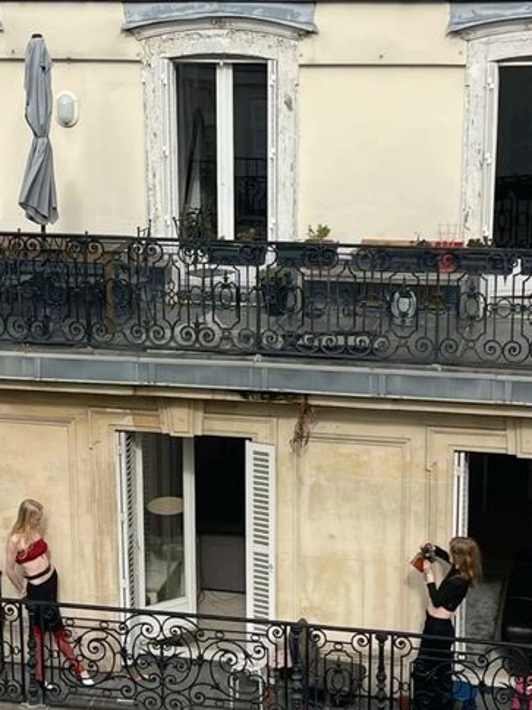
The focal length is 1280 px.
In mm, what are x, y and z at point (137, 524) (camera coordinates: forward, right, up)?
(13538, -1362, -1788)

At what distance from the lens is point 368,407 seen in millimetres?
12337

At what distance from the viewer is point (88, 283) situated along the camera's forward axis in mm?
12685

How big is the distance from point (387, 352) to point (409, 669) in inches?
126

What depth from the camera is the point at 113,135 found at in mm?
14378

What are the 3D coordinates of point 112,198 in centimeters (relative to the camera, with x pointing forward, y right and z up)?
(1453, -174, 177)

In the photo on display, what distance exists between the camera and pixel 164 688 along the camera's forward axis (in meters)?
12.8

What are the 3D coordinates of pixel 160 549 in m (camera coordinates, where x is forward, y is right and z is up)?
(13.78, -1.13, -2.09)

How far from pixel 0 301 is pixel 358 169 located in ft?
13.4

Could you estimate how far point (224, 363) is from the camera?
12198 millimetres

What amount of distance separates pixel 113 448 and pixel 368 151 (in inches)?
165

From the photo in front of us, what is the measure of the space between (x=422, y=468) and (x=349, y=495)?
2.60 feet

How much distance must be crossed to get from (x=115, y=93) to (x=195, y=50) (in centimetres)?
107

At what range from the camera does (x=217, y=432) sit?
12.9 metres

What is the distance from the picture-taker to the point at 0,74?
1447 cm

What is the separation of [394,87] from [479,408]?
12.5ft

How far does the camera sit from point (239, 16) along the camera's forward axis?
13685mm

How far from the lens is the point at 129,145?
1437 centimetres
